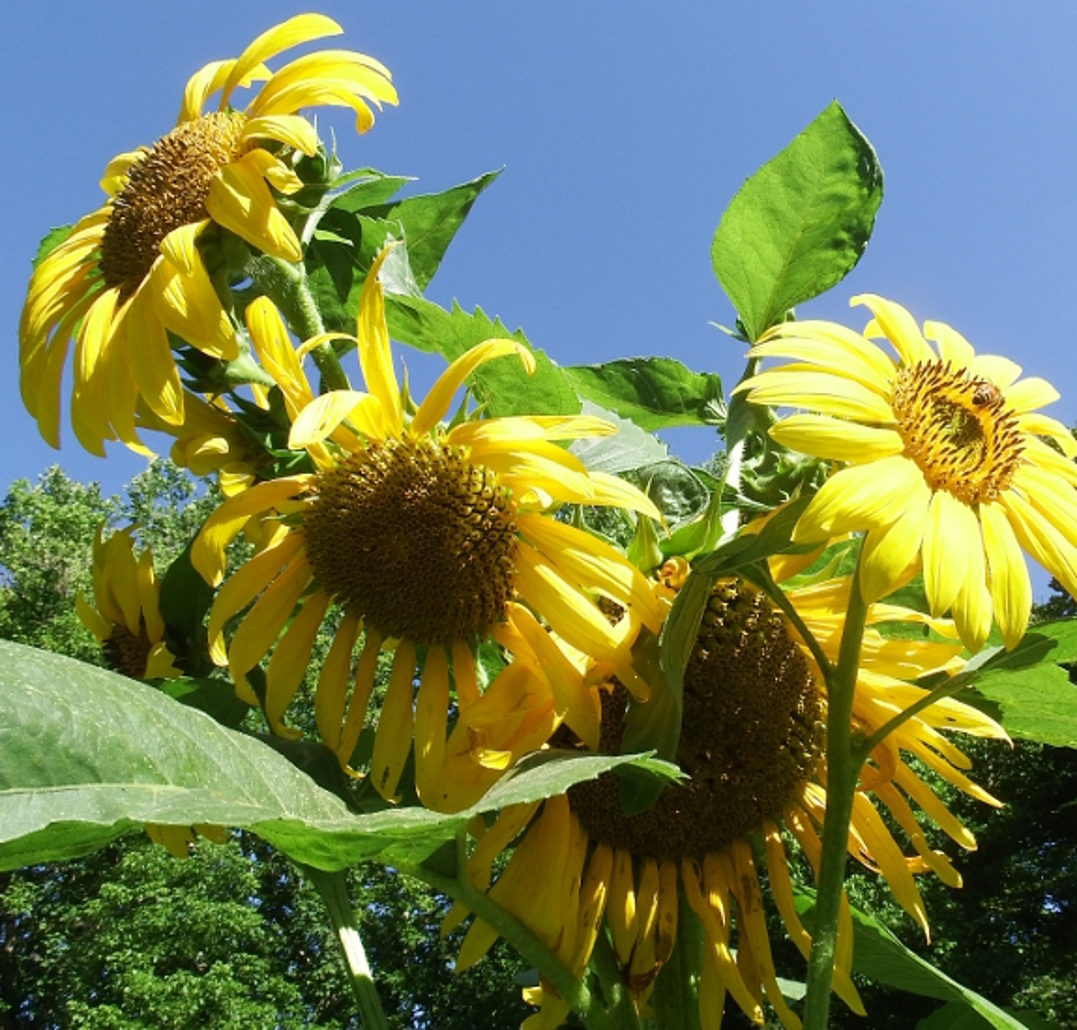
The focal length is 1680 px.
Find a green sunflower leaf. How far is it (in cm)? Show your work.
Pixel: (798, 221)
Opposite edges: (738, 313), (858, 130)
Size in pixels = √((858 − 738)² + (313 − 130)²) = 219 px
Actual size ≈ 8.8 cm
Distance from the camera = focal length × actual size / size in pixels = 1680 × 8.8 / 219 = 67.5 cm
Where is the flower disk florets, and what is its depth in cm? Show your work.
Pixel: (720, 736)
Opposite edges: (645, 856), (787, 630)
Size in pixels = √((787 − 645)² + (856 − 630)²) = 267 px
Actual size ≈ 10.5 cm
Distance from the camera = focal length × actual size / size in pixels = 1680 × 10.5 / 267 = 66.1 cm
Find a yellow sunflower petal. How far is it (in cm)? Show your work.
Pixel: (379, 347)
Opposite edges: (379, 253), (392, 435)
Size in pixels = √((392 − 379)² + (435 − 253)²) = 182 px
Actual size ≈ 6.9 cm
Distance from the camera = focal length × actual size / size in pixels = 1680 × 6.9 / 182 = 63.7 cm
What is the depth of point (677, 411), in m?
0.726
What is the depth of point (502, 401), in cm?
67.4
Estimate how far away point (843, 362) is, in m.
0.610
